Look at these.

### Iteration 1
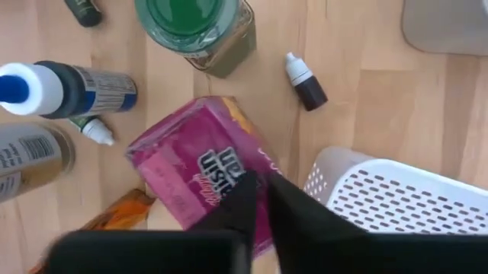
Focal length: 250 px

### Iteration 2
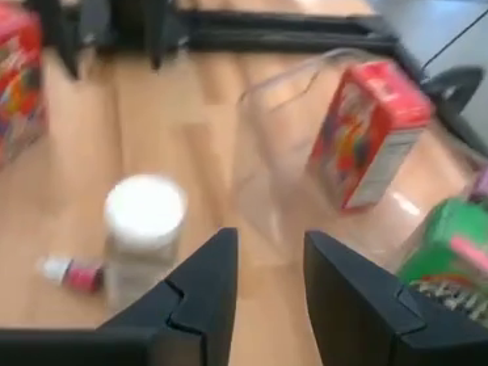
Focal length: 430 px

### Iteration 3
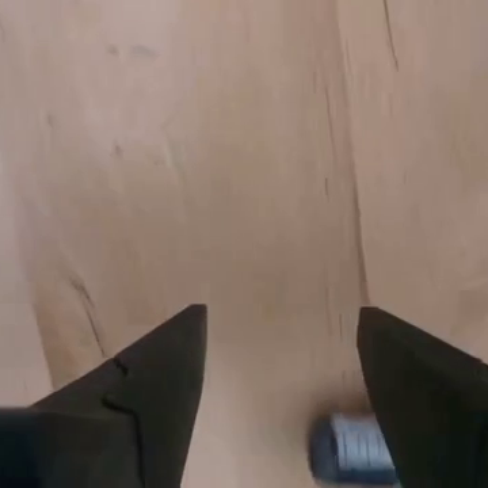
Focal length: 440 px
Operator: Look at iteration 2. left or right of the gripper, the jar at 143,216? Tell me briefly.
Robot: Left for the jar at 143,216.
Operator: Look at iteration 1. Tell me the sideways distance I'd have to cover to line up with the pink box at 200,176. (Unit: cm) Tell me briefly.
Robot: Probably 2.7 cm to the left.
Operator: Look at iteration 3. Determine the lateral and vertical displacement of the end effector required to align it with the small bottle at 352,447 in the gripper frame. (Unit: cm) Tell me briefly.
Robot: 2.0 cm to the right and 4.6 cm down, roughly.
